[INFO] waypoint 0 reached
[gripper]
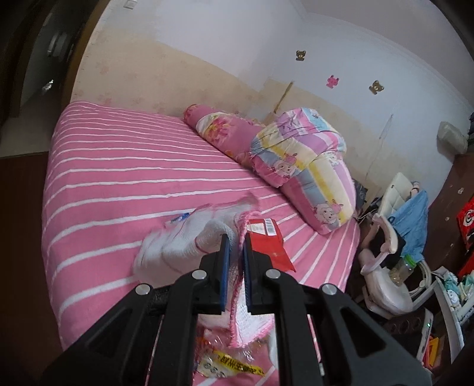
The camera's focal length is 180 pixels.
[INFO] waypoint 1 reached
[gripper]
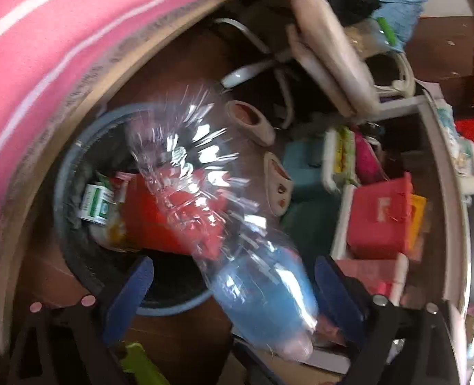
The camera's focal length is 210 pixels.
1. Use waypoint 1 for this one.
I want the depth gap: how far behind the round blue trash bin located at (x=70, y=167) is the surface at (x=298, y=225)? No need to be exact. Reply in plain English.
The surface at (x=298, y=225) is farther from the camera than the round blue trash bin located at (x=70, y=167) by 0.6 m.
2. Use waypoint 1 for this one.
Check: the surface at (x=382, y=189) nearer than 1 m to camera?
Yep
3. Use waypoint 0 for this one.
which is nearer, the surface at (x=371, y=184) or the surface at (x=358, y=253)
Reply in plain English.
Comparing the surface at (x=371, y=184) with the surface at (x=358, y=253), the nearer to the camera is the surface at (x=358, y=253).
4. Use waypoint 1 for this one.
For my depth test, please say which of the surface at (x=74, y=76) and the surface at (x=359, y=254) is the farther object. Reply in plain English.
Comparing the surface at (x=359, y=254) and the surface at (x=74, y=76), the more distant object is the surface at (x=359, y=254).
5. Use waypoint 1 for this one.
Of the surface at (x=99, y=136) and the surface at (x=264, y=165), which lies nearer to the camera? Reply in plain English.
Weighing the surface at (x=99, y=136) against the surface at (x=264, y=165) for camera distance, the nearer is the surface at (x=99, y=136).
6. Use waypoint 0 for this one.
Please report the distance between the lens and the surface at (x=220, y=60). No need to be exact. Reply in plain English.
The camera is separated from the surface at (x=220, y=60) by 1.5 m.
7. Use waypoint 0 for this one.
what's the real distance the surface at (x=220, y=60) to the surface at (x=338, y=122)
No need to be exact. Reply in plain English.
In the real scene, the surface at (x=220, y=60) and the surface at (x=338, y=122) are separated by 1.4 m, point to point.
